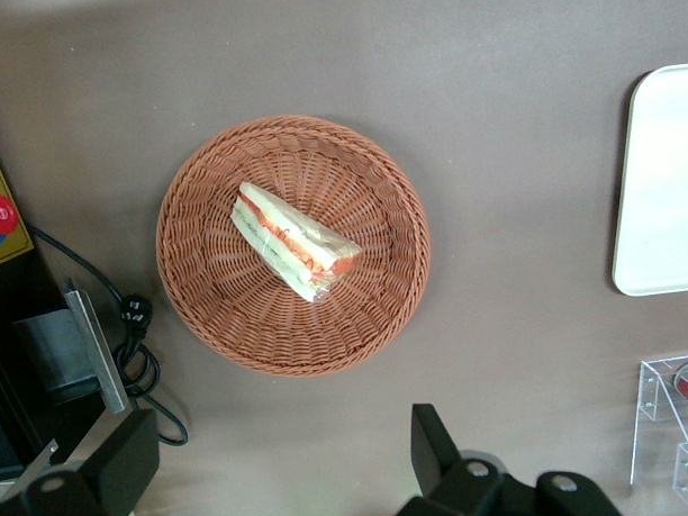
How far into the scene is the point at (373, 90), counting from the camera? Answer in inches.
18.5 inches
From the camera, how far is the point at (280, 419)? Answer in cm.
59.9 centimetres
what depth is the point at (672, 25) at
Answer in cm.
45.5 centimetres
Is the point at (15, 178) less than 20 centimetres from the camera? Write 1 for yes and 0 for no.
0
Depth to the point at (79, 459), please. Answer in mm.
614 millimetres
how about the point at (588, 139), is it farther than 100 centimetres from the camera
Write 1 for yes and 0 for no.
0
